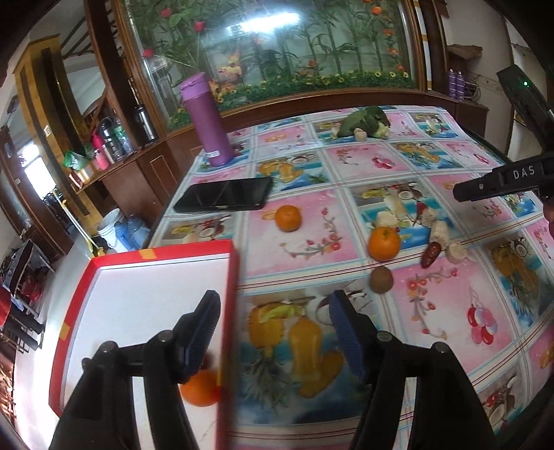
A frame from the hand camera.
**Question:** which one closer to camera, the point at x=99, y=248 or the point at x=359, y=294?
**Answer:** Closer: the point at x=359, y=294

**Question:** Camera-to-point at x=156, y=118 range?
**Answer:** Looks like 1.077 m.

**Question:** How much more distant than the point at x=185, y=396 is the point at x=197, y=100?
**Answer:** Something like 0.231 m.

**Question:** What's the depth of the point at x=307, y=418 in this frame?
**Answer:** 0.116 m from the camera.

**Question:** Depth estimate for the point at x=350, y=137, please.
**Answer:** Looks like 0.420 m.

